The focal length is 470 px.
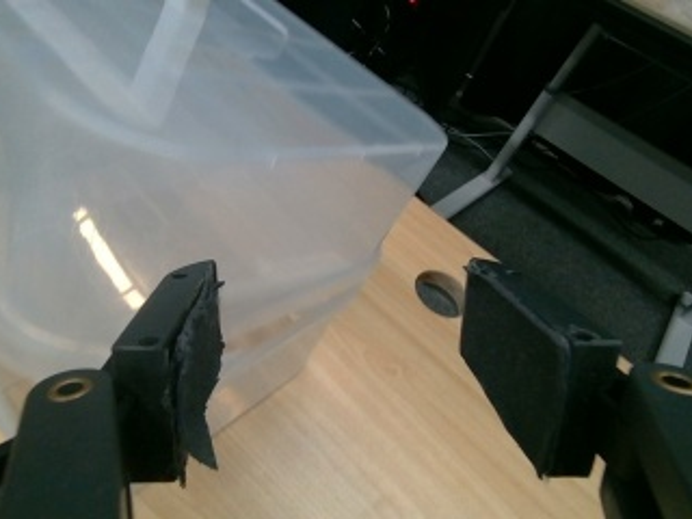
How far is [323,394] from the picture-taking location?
316mm

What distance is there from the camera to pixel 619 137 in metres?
1.45

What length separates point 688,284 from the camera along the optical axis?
67.52 inches

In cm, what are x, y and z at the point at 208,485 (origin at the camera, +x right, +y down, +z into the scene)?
(-7.7, 12.7, 25.7)

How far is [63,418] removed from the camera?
0.184ft

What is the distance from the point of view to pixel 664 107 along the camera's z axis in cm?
151.6

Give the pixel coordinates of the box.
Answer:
(115, 163)

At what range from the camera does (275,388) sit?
0.985ft

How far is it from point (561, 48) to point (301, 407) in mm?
1842

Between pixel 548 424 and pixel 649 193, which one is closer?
pixel 548 424

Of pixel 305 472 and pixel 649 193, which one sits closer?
pixel 305 472

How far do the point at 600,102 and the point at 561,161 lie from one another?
14.90 inches

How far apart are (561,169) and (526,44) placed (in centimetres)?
50.0

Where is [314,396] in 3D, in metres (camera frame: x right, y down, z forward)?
(-0.021, 0.092, 0.313)

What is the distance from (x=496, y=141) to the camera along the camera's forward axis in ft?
6.30

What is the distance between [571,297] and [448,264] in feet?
3.98

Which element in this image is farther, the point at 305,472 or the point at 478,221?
the point at 478,221

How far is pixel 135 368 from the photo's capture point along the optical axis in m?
0.07
